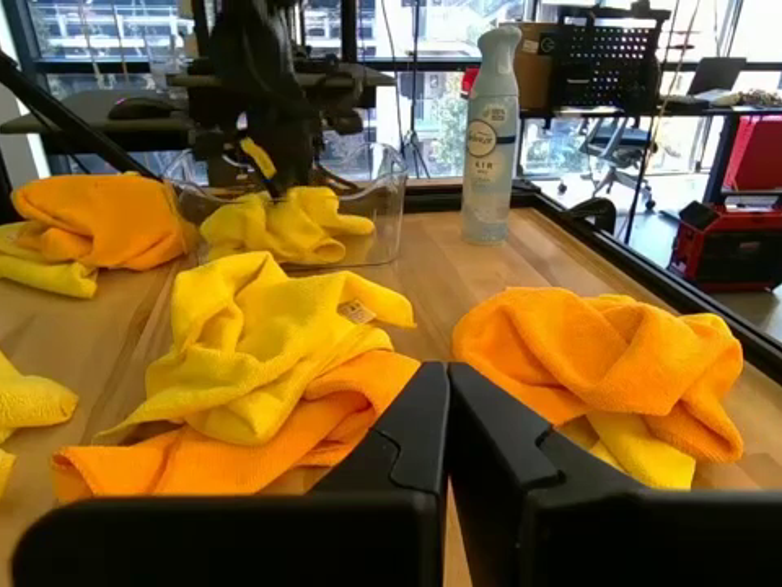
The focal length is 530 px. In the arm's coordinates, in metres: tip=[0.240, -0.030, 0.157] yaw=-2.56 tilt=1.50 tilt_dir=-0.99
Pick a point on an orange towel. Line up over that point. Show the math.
Orange towel: pixel (183, 463)
Going straight down, the gripper lands: below the image
Gap right in the image ≈ -0.133 m
Gap up in the image ≈ 0.142 m
Image right, in the arm's axes = (cos(yaw), sin(yaw)) = (cos(-2.56), sin(-2.56)) = (-0.836, -0.549)
Image up, in the arm's axes = (-sin(yaw), cos(yaw)) = (0.549, -0.836)
Move = gap right × image right + gap up × image up = -0.133 × (-0.836, -0.549) + 0.142 × (0.549, -0.836) = (0.189, -0.046) m
Goal = tip + move = (0.240, -0.030) + (0.189, -0.046) = (0.429, -0.076) m
Length of the move = √(0.189² + (-0.046)²) = 0.195 m
Already lined up (within 0.02 m)? 0.195 ≥ 0.02, so no
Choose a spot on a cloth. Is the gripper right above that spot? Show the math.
Cloth: pixel (628, 366)
Going straight down, the gripper lands: below the image
Gap right in the image ≈ 0.129 m
Gap up in the image ≈ 0.181 m
Image right, in the arm's axes = (cos(yaw), sin(yaw)) = (cos(-2.56), sin(-2.56)) = (-0.836, -0.549)
Image up, in the arm's axes = (-sin(yaw), cos(yaw)) = (0.549, -0.836)
Move = gap right × image right + gap up × image up = 0.129 × (-0.836, -0.549) + 0.181 × (0.549, -0.836) = (-0.008, -0.222) m
Goal = tip + move = (0.240, -0.030) + (-0.008, -0.222) = (0.232, -0.252) m
Length of the move = √((-0.008)² + (-0.222)²) = 0.222 m
Lined up (within 0.02 m)? 0.222 ≥ 0.02, so no
